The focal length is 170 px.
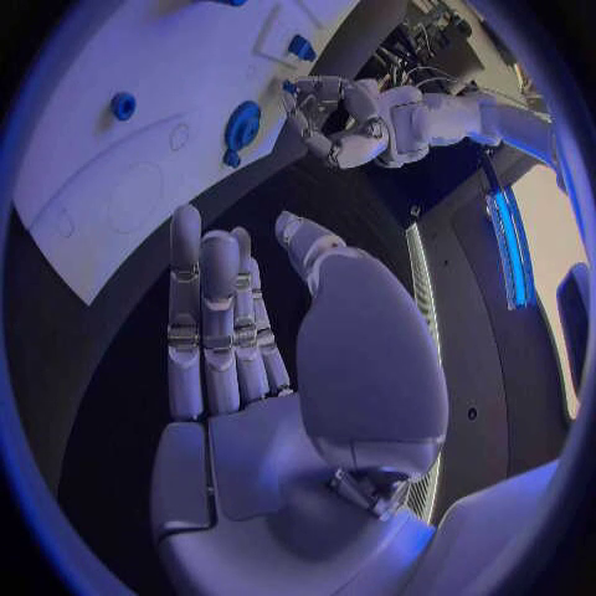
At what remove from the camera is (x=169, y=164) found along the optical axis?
0.113m

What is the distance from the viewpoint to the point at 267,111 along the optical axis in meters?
0.184

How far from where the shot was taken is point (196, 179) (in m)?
0.161

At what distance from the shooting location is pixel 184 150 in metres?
0.118

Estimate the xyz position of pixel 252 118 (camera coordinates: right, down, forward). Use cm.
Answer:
(-4.8, -16.7, 14.9)

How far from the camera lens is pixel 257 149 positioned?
9.58 inches

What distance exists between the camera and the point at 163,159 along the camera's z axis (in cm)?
10.3

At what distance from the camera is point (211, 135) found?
0.136 meters

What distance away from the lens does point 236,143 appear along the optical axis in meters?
0.163

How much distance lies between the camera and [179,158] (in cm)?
11.9
